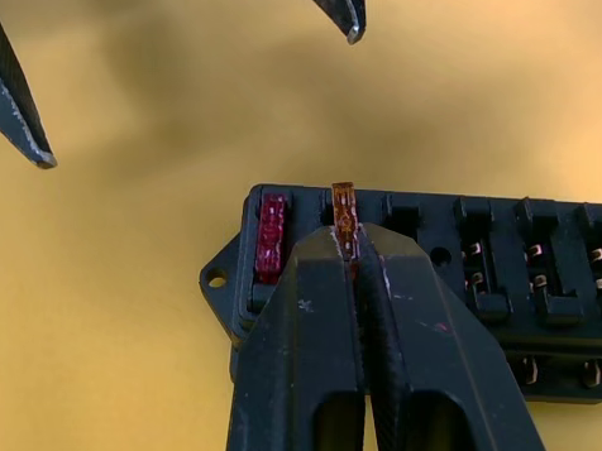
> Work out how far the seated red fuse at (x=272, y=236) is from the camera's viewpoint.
117 mm
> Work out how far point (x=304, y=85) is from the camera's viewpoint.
173 mm
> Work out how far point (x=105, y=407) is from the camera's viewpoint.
119 mm
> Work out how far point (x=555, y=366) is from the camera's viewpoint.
123 mm
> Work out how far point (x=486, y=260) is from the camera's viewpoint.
121 mm
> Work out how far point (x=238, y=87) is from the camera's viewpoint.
171 mm
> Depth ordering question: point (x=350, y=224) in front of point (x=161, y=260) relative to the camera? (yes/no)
yes
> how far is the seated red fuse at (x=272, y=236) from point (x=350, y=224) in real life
23 mm
